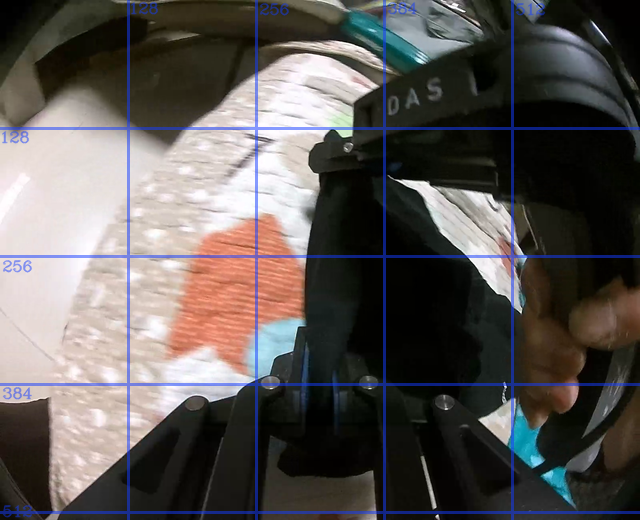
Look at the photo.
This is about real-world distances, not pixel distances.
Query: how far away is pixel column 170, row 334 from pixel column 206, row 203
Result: Best guess: 0.086 m.
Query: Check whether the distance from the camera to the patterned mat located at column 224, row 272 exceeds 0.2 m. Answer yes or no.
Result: no
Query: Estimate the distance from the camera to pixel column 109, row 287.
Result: Its depth is about 0.113 m.
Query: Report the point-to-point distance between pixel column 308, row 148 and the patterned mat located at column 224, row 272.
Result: It's about 0.132 m.
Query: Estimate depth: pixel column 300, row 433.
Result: About 0.063 m from the camera.
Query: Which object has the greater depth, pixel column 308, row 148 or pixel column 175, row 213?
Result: Pixel column 308, row 148 is deeper.
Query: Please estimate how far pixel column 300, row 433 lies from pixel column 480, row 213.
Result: Somewhere around 0.420 m.
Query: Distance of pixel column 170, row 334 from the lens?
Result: Pixel column 170, row 334 sits about 0.110 m away.
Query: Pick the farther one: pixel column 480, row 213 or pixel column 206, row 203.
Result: That's pixel column 480, row 213.
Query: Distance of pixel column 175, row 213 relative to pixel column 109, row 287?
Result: The distance is about 0.067 m.
